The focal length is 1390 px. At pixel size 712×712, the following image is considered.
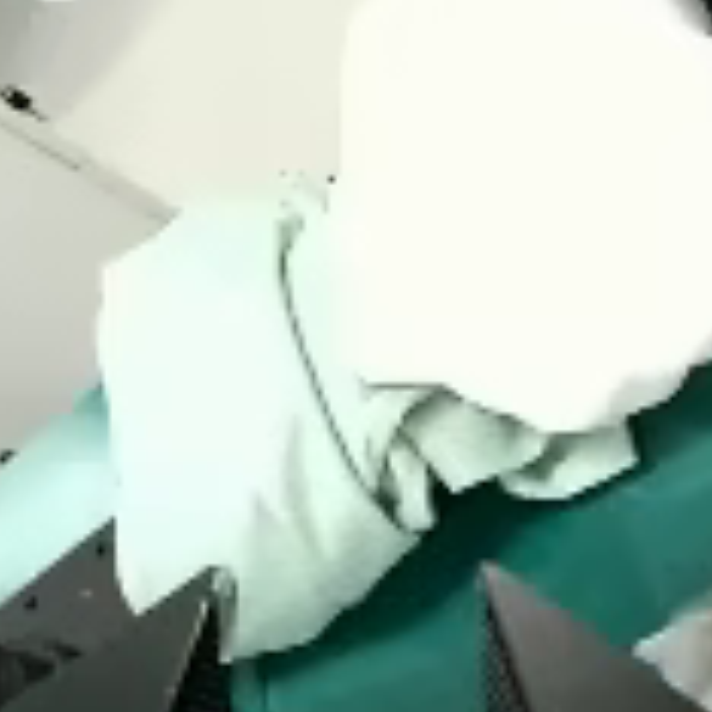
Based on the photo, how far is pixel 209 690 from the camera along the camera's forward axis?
0.507ft

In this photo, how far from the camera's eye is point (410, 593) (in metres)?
0.465

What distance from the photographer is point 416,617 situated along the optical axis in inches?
18.07

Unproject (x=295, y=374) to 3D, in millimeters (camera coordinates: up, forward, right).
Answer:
(-5, 392, -17)

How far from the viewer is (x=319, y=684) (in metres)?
0.473

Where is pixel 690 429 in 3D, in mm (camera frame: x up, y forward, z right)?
(-22, 416, 98)

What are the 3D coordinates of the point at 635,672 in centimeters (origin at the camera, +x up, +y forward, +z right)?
(-3.0, 13.4, 2.7)

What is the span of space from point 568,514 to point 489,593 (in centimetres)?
28.2

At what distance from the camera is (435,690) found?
44.1 cm

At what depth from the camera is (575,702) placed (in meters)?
0.127

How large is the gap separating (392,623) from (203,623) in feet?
1.057

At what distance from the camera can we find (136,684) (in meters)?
0.130

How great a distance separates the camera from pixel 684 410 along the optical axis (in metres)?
0.420

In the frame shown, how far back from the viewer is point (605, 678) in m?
0.132
